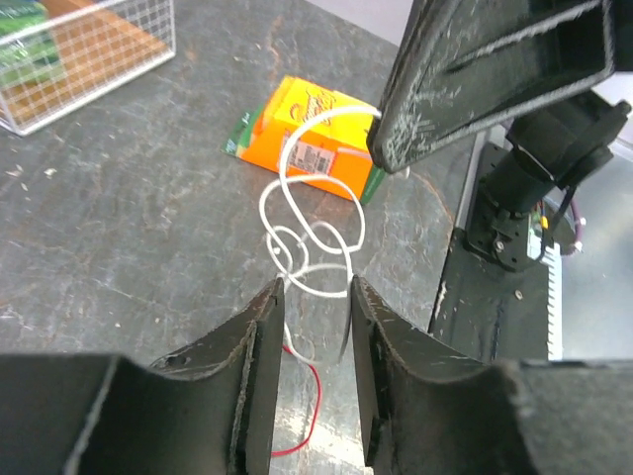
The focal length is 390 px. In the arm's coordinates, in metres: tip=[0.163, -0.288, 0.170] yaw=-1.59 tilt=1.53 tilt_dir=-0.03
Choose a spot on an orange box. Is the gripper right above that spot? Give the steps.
Orange box: pixel (332, 148)
Where the gripper would land: (267, 400)
Offset right in the picture: about 0.036 m
Offset up in the picture: about 0.204 m
Picture right, in the arm's axes = (cos(yaw), sin(yaw)) = (cos(-1.59), sin(-1.59)) = (-0.019, -1.000)
Picture up, in the arm's axes = (-sin(yaw), cos(yaw)) = (1.000, -0.019)
Move = offset right * picture right + offset up * picture up = 0.036 * (-0.019, -1.000) + 0.204 * (1.000, -0.019) = (0.203, -0.040) m
Target = tip + move = (0.163, -0.288) + (0.203, -0.040) = (0.366, -0.328) m
Distance to move = sqrt(0.203^2 + (-0.040)^2) = 0.207 m
Lined up (within 0.02 m)? 0.207 >= 0.02, so no
